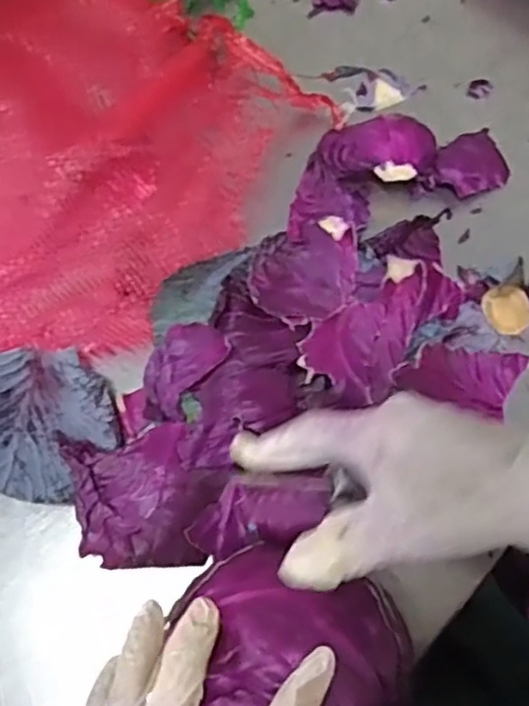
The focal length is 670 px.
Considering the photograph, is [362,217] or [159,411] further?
[362,217]

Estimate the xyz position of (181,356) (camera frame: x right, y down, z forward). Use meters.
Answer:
(-0.057, 0.003, 0.467)

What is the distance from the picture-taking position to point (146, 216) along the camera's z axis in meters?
0.508

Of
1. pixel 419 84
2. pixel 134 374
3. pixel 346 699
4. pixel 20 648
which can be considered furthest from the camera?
pixel 419 84

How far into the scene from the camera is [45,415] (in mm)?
469

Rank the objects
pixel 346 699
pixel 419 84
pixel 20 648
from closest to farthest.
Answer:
pixel 346 699
pixel 20 648
pixel 419 84

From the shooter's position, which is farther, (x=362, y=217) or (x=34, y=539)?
(x=362, y=217)

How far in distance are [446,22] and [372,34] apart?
0.061 metres

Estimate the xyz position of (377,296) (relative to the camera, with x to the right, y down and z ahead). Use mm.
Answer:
(79, -39, 472)

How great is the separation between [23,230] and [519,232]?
375mm

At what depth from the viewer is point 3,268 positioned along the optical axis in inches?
20.03

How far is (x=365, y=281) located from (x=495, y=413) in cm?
12.9

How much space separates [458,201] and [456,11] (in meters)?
0.178

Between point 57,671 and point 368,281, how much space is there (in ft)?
1.073

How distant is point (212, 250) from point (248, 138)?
0.288ft

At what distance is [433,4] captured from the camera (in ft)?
1.881

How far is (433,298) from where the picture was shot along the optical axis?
0.448m

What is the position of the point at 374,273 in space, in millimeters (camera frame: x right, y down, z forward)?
(77, -55, 473)

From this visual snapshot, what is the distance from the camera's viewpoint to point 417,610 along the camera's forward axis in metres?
0.427

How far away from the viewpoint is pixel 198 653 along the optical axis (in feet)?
0.922

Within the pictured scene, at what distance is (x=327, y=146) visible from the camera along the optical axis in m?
0.523

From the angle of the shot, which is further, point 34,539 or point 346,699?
point 34,539

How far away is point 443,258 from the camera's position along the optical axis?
0.504 meters
